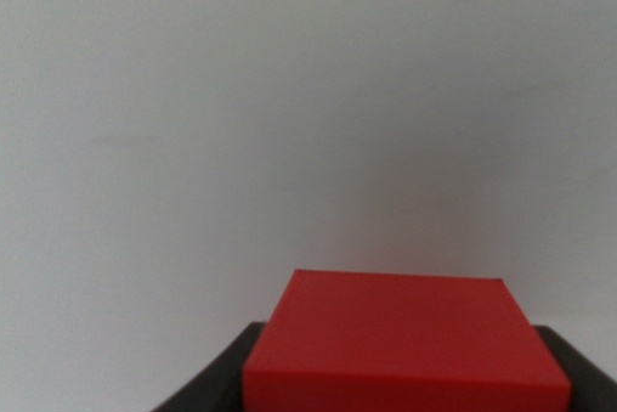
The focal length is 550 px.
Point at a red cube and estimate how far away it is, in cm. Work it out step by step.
Pixel: (401, 356)
Opposite edges: (250, 354), (549, 354)
Apparent size = 549 − 250 = 299 px
Actual size ≈ 5.4 cm
Depth = focal length × actual size ÷ apparent size = 550 × 5.4 ÷ 299 = 9.9 cm
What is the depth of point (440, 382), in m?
0.086
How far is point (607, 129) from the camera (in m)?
0.152
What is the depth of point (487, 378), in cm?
8.8
